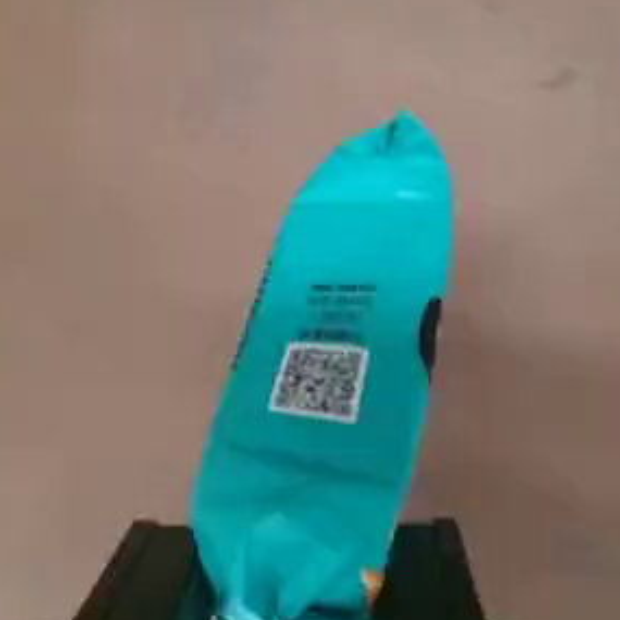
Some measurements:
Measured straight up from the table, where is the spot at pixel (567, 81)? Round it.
0 centimeters

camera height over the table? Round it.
32 centimeters

